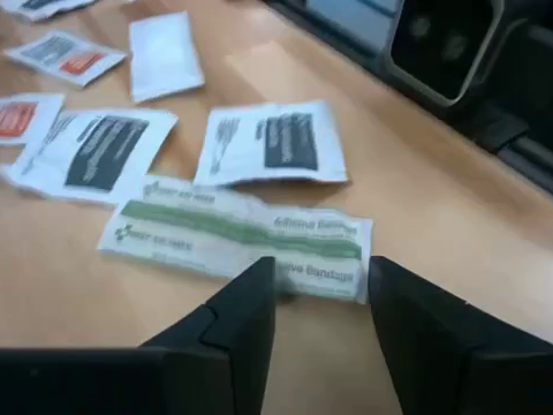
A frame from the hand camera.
| nearest to cam (the point at x=70, y=31|the point at x=444, y=36) | the point at x=444, y=36 |
| nearest to cam (the point at x=471, y=140|the point at x=44, y=314) | the point at x=44, y=314 |
| estimated 3D distance, the green strip at pixel x=236, y=235 to the point at x=159, y=224 | 2.8 cm |
| camera range to the green strip at pixel x=236, y=235 | 12.5 cm |
